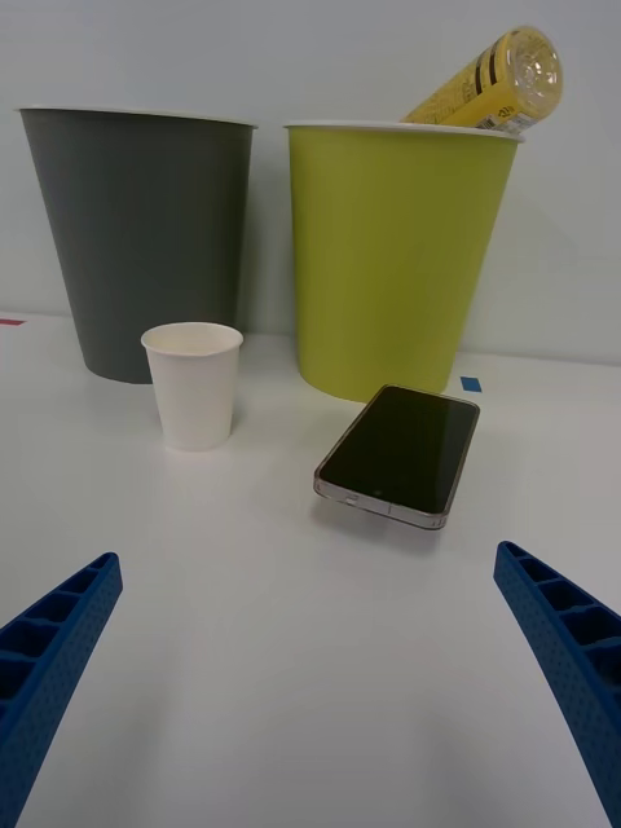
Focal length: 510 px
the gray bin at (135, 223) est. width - 163 mm
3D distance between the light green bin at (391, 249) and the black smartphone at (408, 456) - 178 mm
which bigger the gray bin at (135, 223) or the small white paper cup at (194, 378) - the gray bin
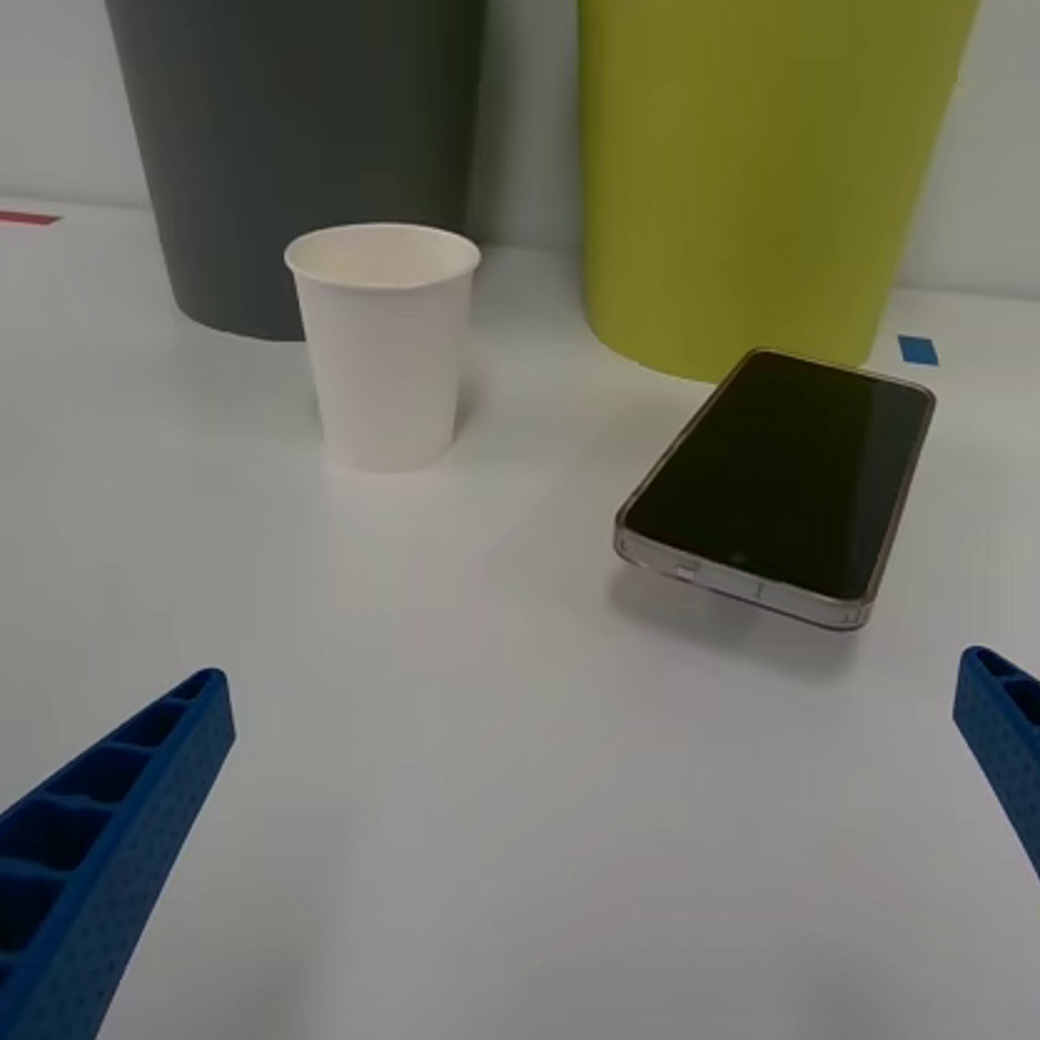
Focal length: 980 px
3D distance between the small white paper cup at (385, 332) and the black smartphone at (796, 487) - 154 mm
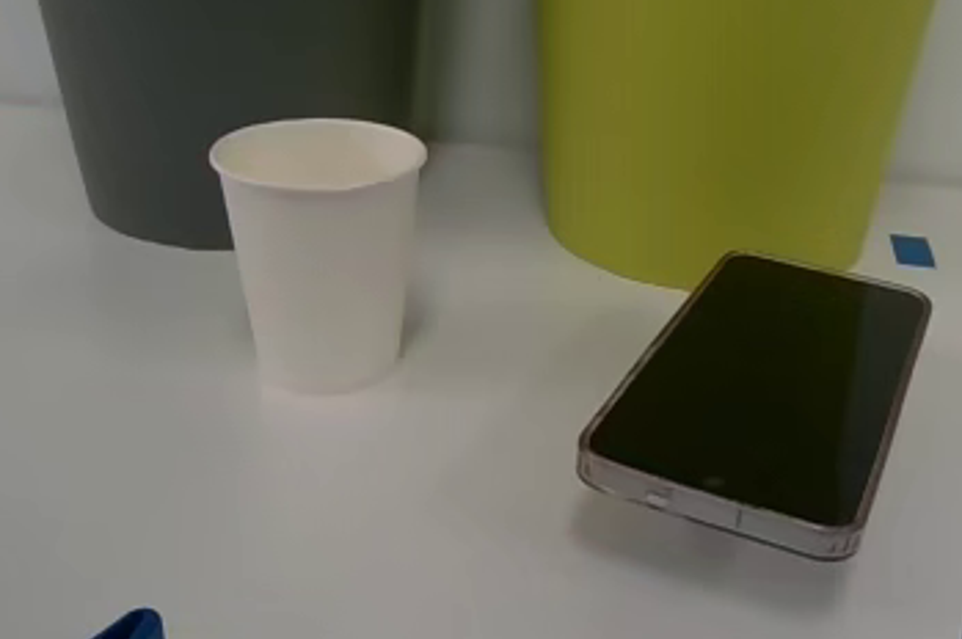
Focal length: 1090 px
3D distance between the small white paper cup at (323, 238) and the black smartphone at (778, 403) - 153 mm
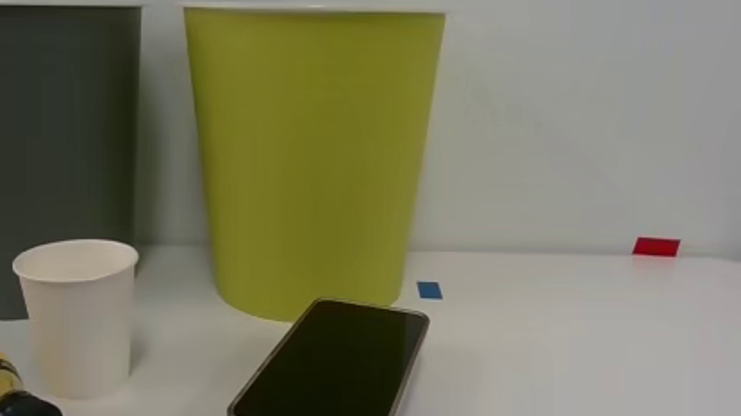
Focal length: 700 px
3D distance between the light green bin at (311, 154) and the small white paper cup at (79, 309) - 187 mm
